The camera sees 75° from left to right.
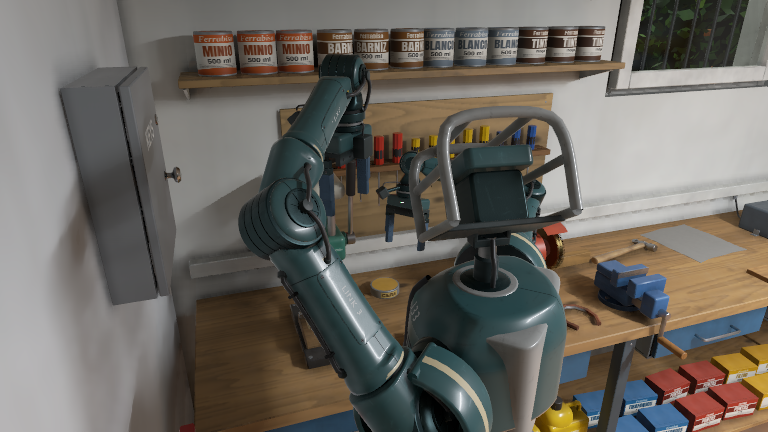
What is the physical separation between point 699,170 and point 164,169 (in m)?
2.24

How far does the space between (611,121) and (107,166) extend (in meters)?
1.83

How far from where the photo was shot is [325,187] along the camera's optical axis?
80.0 cm

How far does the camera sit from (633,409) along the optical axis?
205.9 cm

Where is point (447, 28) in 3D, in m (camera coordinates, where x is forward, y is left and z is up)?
(1.541, -0.196, 0.580)

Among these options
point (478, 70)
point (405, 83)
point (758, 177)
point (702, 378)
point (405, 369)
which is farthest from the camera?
point (758, 177)

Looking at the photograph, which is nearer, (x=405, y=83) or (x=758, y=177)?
(x=405, y=83)

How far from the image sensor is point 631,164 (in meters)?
2.10

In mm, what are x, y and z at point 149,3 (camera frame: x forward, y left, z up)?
(1341, 630, 571)

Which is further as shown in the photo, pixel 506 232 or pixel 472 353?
pixel 506 232

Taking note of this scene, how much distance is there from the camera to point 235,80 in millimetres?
1291

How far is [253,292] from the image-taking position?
5.665 ft

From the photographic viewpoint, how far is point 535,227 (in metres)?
0.75

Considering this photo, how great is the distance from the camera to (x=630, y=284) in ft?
5.06

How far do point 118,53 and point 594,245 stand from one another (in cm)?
182.0

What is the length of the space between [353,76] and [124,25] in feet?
3.02

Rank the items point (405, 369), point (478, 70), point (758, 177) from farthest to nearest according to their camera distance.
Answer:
point (758, 177), point (478, 70), point (405, 369)

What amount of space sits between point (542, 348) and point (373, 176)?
1.10m

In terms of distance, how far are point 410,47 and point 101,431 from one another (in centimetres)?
120.0

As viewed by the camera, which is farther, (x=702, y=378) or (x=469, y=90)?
(x=702, y=378)

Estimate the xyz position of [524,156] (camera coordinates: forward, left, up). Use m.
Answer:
(0.702, -0.198, 0.084)

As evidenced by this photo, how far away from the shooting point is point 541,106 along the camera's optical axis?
6.039ft

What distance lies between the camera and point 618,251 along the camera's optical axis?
196.3cm
